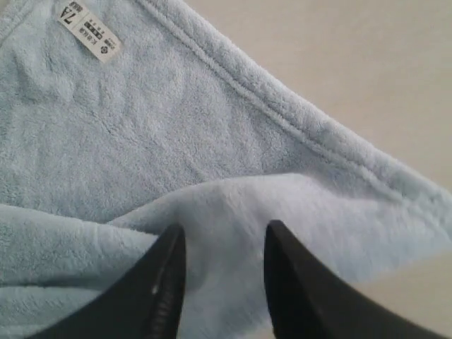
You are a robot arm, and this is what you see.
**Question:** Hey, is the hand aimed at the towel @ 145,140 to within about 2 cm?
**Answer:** no

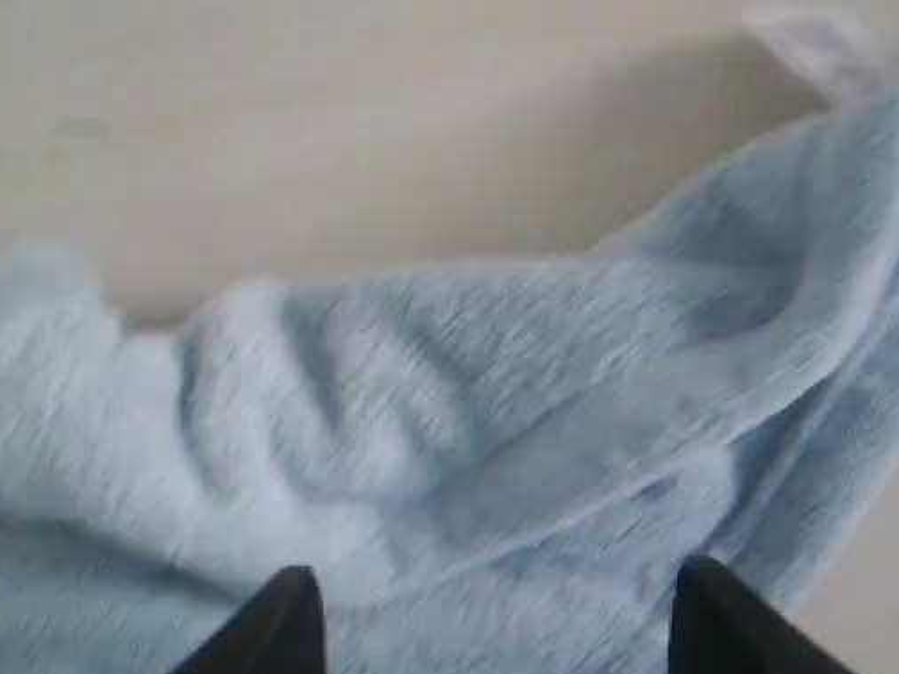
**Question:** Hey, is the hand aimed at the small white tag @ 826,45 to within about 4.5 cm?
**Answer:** no

